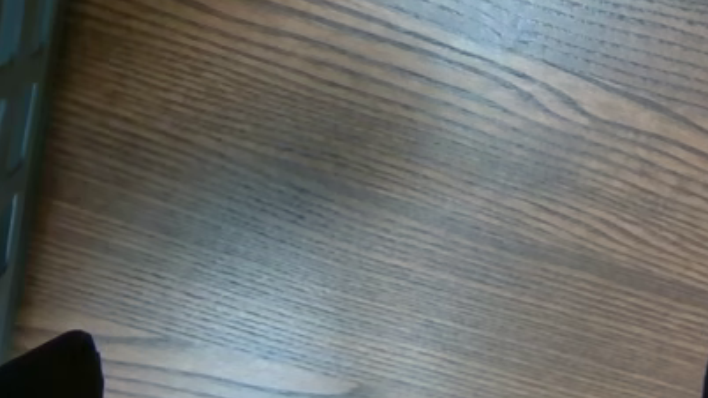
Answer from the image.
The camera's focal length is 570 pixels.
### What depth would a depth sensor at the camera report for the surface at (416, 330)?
10.4 inches

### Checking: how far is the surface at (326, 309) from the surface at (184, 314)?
2.4 inches

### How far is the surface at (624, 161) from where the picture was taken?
9.3 inches

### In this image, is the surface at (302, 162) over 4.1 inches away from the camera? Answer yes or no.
Yes

